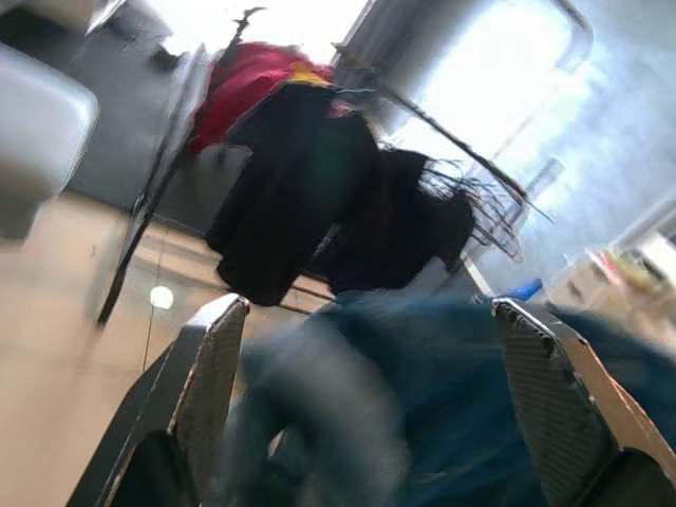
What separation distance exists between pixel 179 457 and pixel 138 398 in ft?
0.038

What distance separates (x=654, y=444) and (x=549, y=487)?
2.4cm

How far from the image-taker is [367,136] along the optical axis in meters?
0.936

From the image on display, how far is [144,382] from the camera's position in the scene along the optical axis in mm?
73

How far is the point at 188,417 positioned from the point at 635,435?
7.2 centimetres

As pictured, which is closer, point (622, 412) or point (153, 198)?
point (622, 412)

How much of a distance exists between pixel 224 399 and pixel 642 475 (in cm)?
7.6

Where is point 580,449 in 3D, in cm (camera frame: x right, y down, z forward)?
(4.1, 3.4, 7.3)

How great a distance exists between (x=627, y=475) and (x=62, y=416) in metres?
1.081

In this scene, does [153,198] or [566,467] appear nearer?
[566,467]

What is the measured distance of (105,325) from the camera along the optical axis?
3.536 feet

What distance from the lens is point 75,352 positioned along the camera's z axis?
98.8 cm

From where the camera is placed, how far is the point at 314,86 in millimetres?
965

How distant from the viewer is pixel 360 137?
937 millimetres

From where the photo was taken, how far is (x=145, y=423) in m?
0.065

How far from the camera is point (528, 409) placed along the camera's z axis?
0.091m

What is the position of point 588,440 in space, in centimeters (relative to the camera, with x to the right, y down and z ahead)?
(4.1, 3.2, 7.1)

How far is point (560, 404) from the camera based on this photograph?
80 mm

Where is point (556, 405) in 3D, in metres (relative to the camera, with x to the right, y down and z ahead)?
(0.041, 0.029, 0.081)

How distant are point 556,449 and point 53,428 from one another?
1.063 m
